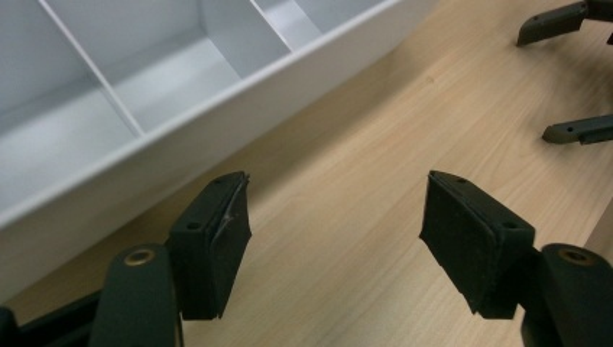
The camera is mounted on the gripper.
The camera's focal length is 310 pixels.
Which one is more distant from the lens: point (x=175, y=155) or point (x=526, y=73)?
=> point (x=526, y=73)
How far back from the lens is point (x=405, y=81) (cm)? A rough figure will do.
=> approximately 21 cm
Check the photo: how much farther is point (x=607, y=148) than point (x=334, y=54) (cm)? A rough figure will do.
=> approximately 13 cm
